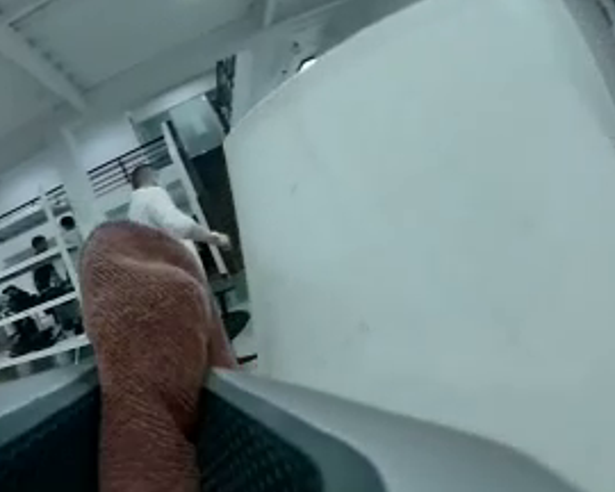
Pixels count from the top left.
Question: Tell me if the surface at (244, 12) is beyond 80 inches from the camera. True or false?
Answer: true

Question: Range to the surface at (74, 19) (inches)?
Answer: I'd say 69.5 inches.

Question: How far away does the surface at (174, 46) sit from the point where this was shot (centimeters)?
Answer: Looks like 292.5 centimeters.

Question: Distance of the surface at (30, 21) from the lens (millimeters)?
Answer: It's roughly 1502 millimeters from the lens.

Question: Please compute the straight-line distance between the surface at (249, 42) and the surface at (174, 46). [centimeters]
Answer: Looks like 78.9 centimeters.

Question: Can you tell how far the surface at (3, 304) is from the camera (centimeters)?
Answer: Close to 242.2 centimeters.

